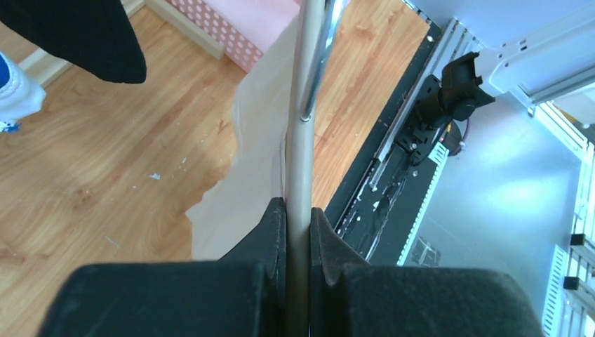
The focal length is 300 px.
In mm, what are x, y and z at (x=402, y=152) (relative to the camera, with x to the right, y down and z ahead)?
(185, -37, 564)

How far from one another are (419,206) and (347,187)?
0.144 meters

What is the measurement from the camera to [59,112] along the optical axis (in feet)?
1.226

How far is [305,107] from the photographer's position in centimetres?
12.7

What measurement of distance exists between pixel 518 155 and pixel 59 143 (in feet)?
2.815

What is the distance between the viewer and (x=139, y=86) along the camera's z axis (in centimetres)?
41.8

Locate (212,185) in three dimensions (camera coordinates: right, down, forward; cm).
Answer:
(-12.5, 2.0, 42.1)

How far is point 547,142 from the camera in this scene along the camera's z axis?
0.748 meters

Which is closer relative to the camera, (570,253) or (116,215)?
(116,215)

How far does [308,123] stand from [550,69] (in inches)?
18.19

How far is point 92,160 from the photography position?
0.375m

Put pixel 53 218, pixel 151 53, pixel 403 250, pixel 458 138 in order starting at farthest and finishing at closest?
pixel 458 138 > pixel 403 250 > pixel 151 53 > pixel 53 218

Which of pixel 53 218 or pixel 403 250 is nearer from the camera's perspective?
pixel 53 218

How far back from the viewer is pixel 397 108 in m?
0.596

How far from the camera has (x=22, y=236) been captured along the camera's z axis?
1.088ft

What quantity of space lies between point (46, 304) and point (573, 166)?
1.078m

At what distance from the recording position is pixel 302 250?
0.109 meters

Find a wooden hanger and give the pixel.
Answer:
(303, 105)
